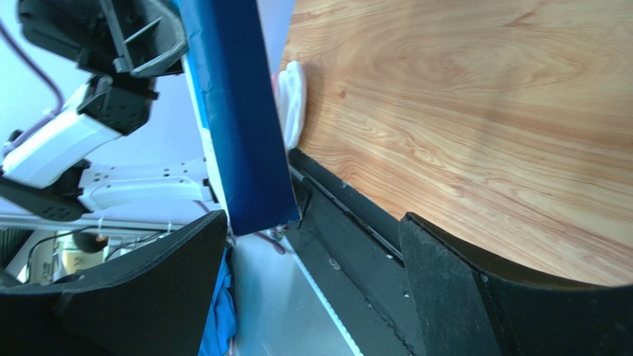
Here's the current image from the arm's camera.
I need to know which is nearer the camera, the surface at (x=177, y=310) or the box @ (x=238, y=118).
The surface at (x=177, y=310)
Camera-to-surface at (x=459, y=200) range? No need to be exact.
282 mm
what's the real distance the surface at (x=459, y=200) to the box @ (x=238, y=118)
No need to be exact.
222 mm
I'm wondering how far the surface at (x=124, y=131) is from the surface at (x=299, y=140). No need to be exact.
302 mm
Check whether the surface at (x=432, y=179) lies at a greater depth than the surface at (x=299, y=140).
No
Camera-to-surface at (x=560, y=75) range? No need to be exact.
221 mm
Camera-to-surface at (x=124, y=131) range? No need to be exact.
383 mm
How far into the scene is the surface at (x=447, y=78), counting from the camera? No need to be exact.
311 mm
